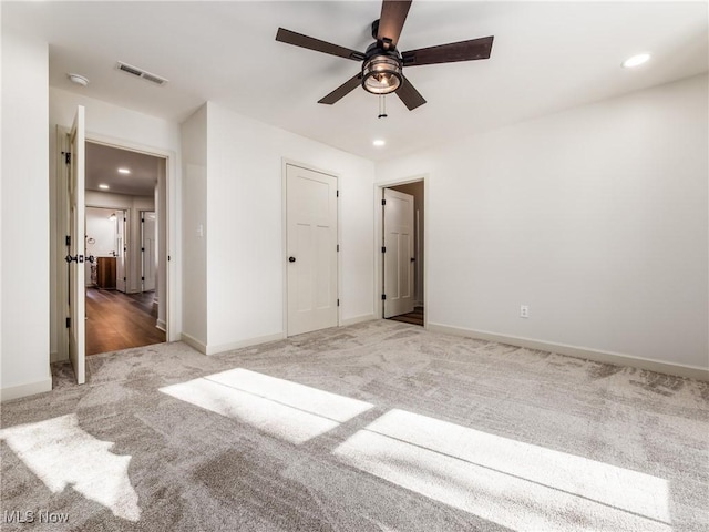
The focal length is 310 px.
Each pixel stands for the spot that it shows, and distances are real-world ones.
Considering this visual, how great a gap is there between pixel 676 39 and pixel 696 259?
5.53 ft

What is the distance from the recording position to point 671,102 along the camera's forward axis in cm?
268

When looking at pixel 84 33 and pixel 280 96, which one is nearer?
pixel 84 33

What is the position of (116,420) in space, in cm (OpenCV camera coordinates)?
(-142, 92, 188)

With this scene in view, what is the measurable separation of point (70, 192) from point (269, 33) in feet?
7.59

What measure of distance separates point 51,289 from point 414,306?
5.11 meters

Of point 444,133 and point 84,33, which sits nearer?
point 84,33

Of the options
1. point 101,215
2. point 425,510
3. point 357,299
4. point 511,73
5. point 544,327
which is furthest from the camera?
point 101,215

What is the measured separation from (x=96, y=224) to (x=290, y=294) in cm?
980

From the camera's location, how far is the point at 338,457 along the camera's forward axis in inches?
61.5

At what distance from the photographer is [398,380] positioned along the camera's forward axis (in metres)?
2.55

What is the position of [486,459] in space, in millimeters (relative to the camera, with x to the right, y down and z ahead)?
(658, 960, 1562)

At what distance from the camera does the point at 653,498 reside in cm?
131

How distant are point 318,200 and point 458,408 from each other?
3.04 metres

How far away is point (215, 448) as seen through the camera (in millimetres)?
1619

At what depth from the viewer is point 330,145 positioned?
434 centimetres

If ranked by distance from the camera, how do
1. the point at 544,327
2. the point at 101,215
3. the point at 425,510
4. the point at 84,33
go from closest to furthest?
the point at 425,510 < the point at 84,33 < the point at 544,327 < the point at 101,215

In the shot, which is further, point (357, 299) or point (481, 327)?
point (357, 299)

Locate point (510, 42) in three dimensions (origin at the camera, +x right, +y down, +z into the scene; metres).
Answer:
(1.08, -1.55, 2.19)

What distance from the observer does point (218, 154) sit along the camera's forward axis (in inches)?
127

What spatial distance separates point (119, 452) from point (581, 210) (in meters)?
4.06

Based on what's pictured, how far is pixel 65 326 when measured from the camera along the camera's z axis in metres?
3.01

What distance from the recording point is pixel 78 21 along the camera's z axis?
6.73 ft
